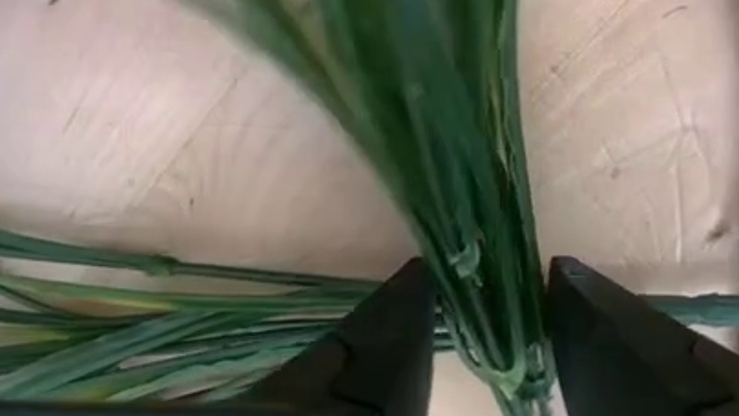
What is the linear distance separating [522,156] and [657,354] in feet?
0.18

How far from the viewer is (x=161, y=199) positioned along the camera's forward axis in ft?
0.40

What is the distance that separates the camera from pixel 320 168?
11.8cm

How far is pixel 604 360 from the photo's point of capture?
0.245ft

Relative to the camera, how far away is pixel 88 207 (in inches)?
4.85

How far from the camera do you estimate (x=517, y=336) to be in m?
0.11

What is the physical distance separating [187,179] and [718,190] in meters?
0.11

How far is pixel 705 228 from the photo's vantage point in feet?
0.38

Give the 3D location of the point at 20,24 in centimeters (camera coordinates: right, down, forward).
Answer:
(-6.6, -3.5, 11.5)

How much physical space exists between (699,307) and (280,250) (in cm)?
8.7

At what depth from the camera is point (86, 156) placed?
12.1 centimetres

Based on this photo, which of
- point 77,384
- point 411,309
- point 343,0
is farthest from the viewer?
point 77,384

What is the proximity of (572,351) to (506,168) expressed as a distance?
3.6 centimetres

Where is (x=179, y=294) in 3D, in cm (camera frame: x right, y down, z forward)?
(-3.8, 1.7, 12.3)

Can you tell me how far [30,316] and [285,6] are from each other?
81mm

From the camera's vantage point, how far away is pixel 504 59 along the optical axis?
107 mm

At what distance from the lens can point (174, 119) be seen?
4.63 inches

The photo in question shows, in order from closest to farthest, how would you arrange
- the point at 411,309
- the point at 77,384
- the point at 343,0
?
the point at 411,309
the point at 343,0
the point at 77,384

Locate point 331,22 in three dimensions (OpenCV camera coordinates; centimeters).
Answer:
(-0.7, -3.4, 10.7)

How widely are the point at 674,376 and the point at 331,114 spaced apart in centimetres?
7.6

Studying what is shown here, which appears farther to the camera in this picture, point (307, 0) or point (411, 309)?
point (307, 0)

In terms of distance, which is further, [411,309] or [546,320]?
[546,320]
